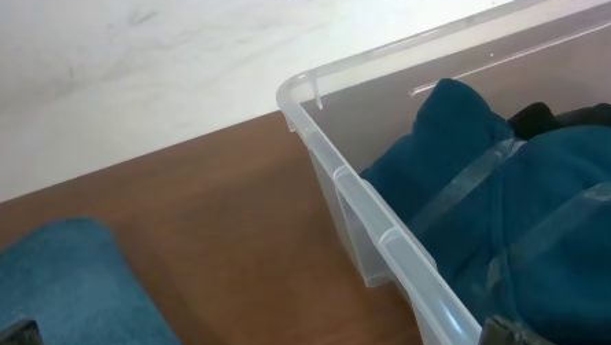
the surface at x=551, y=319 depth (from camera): 0.20 metres
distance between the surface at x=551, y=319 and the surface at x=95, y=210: 0.47 metres
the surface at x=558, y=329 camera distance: 0.20 metres
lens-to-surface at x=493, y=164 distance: 0.27 metres
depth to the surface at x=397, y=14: 0.61 metres
